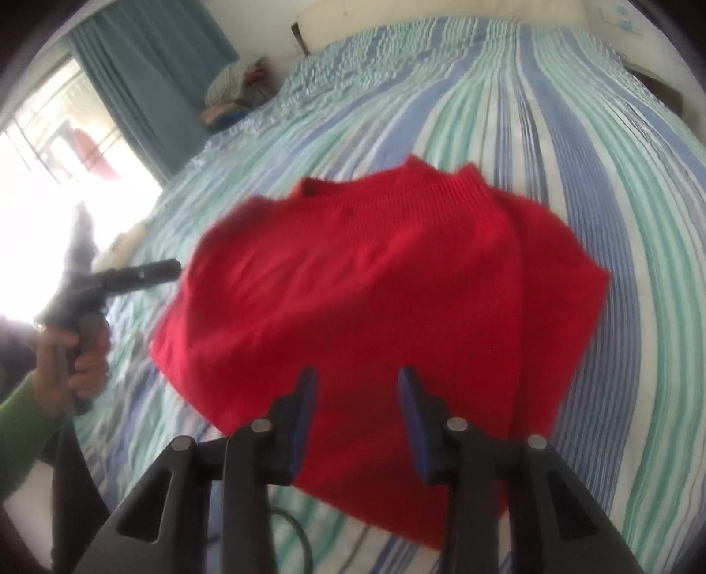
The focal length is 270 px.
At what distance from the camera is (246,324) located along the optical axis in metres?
0.194

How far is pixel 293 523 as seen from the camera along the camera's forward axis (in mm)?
118

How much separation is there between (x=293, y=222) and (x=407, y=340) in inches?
6.75

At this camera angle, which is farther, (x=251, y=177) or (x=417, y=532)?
(x=251, y=177)

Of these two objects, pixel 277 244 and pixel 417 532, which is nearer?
pixel 417 532

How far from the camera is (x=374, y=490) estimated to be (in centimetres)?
11.1

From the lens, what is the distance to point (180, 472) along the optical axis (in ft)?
0.173

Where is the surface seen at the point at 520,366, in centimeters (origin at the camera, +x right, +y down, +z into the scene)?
(7.8, 3.1, 11.1)

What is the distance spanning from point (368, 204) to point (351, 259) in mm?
60

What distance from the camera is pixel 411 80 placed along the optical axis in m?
0.513

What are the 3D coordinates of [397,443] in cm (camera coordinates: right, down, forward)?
(2.0, 6.8, 11.9)

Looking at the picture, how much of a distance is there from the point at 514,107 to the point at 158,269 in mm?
452

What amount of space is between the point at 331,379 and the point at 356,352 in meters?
0.021

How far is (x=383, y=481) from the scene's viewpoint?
0.112 metres

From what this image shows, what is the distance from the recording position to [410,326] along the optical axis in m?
0.148

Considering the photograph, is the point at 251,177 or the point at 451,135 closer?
the point at 451,135

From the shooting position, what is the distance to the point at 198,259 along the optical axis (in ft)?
0.844
